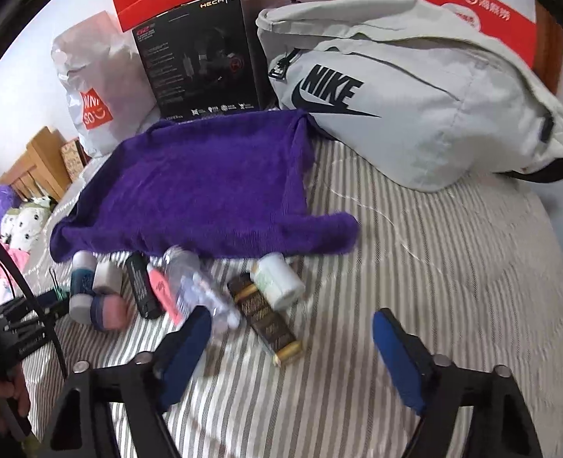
<question>distance camera the white jar seen at [281, 281]
Answer in centimeters. Leave out the unit.</question>
<answer>16.2</answer>
<question>How far is the grey Nike bag seen at [404, 97] from where the picture was taken? Answer in centimeters. Leave out the unit.</question>
<answer>17.1</answer>
<question>Is the distance from the camera to the black headset box seen at [205, 58] smaller than the distance from the camera to the point at [277, 262]?</question>
<answer>No.</answer>
<question>Would the brown-and-gold tube seen at [265, 318] be farther from the viewpoint than the point at [273, 70]?</question>
<answer>No.</answer>
<question>distance camera the point at [305, 265]
Answer in centimeters. Leave out the unit.</question>
<answer>19.4</answer>
